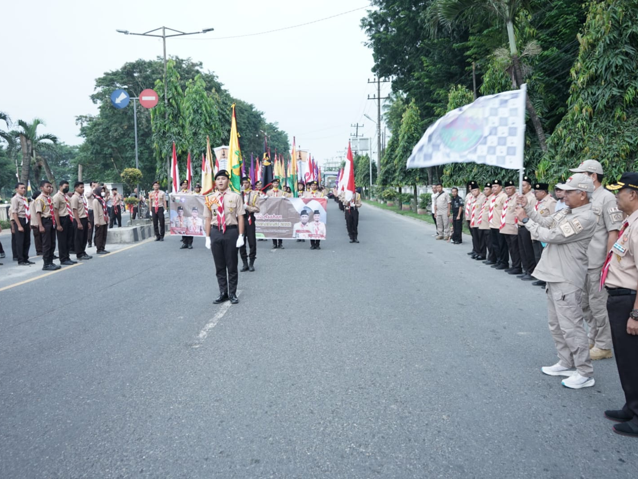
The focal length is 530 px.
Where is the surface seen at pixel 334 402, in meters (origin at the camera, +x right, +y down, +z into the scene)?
(0.11, 1.24, 3.99)

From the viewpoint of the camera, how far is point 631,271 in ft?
11.6

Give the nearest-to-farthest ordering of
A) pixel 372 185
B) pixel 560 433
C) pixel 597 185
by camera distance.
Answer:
1. pixel 560 433
2. pixel 597 185
3. pixel 372 185

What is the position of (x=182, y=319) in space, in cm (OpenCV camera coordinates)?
(-169, 99, 650)

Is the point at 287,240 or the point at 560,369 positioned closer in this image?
the point at 560,369

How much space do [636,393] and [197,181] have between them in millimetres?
28205

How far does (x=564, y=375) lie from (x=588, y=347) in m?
0.39

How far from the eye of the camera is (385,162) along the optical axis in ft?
137

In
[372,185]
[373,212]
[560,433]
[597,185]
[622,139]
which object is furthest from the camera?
[372,185]

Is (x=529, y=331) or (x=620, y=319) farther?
(x=529, y=331)

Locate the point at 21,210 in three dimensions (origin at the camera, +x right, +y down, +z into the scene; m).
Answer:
(-7.26, -0.70, 12.76)

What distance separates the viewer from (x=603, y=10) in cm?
1107

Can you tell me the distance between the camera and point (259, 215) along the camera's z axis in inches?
574

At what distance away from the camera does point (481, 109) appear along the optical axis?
592 cm

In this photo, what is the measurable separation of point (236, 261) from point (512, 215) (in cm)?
562

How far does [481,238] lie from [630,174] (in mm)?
8952

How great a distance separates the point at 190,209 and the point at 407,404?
11.9 meters

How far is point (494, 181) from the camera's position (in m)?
11.7

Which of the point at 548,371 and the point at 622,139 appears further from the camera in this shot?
the point at 622,139

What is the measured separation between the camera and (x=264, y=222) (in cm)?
1452

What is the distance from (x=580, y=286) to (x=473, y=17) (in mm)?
12923

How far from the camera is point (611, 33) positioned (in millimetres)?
10855

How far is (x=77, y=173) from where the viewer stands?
193 feet
